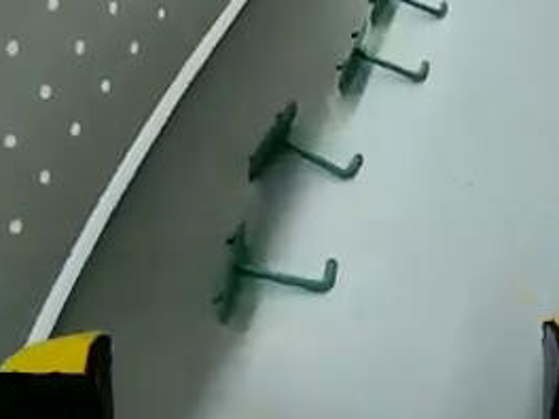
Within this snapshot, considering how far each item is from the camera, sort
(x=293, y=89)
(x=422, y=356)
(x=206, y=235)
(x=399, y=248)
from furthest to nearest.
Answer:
(x=293, y=89) → (x=206, y=235) → (x=399, y=248) → (x=422, y=356)

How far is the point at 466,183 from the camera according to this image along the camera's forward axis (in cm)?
19.2

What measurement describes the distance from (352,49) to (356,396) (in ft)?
0.57

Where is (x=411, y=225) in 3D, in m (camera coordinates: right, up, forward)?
(0.057, -0.008, 0.190)

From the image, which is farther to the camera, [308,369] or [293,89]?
[293,89]

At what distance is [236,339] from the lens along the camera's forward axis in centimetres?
18.3

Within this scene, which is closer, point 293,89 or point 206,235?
point 206,235

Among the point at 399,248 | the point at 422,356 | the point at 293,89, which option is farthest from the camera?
the point at 293,89

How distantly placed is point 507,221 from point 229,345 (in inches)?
5.14

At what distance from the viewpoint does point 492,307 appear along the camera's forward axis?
16.6 centimetres

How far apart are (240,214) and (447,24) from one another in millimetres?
166

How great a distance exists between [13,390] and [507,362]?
16.5 centimetres

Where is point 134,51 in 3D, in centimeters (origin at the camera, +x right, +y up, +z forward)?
(-7.4, 7.6, 20.6)

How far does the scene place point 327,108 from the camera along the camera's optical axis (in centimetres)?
22.6

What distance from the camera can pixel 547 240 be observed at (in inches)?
6.75

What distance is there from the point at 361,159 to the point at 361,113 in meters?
0.03

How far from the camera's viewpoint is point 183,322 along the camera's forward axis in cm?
19.1

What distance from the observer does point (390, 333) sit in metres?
0.17

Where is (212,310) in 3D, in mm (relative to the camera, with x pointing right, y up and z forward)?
(-29, -44, 191)

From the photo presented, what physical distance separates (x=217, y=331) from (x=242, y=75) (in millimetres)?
144

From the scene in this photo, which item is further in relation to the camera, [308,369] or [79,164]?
[79,164]

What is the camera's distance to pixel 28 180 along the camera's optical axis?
169 mm

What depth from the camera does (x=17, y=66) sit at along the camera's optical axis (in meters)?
0.15
